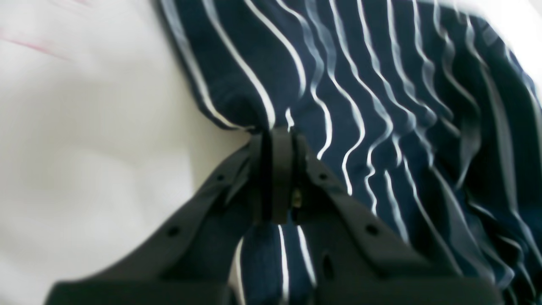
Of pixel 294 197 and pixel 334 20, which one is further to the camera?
pixel 334 20

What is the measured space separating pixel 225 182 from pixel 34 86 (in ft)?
0.50

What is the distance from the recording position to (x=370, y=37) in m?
0.21

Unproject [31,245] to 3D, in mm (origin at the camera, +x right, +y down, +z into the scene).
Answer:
(-143, 53, 132)

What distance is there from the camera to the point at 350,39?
19.9 cm

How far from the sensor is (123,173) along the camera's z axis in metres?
0.15

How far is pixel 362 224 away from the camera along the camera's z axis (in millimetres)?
64

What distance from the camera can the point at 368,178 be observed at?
181 mm

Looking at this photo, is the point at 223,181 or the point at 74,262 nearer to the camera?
the point at 223,181

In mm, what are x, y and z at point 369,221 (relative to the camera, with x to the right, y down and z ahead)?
(27, 19, 65)

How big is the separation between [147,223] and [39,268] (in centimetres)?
6.2

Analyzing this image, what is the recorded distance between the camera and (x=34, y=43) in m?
0.14

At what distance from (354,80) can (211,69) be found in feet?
0.38

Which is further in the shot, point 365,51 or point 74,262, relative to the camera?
point 365,51

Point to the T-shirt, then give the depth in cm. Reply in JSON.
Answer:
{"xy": [380, 93], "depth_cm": 19.9}

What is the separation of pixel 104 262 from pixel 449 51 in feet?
1.11

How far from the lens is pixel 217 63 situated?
155mm

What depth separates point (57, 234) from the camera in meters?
0.14
